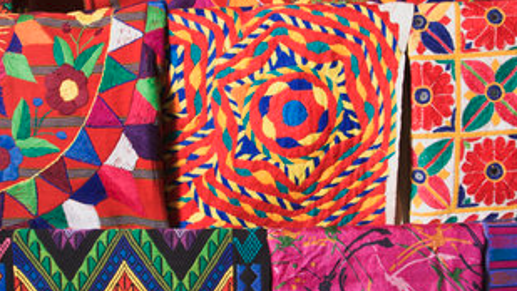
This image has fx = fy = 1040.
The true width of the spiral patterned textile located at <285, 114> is 43 cm.
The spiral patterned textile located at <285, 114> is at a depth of 179 cm.
